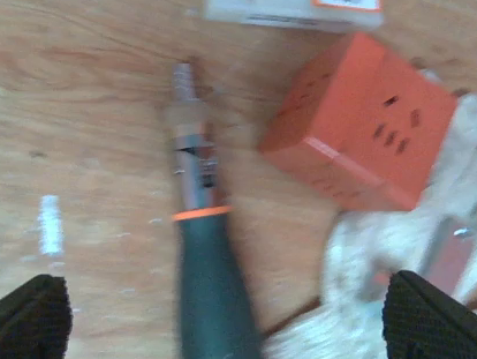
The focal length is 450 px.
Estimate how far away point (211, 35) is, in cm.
23.7
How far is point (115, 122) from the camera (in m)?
0.218
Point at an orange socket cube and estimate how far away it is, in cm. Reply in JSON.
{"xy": [358, 129], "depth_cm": 18.5}
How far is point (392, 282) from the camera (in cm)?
9.3
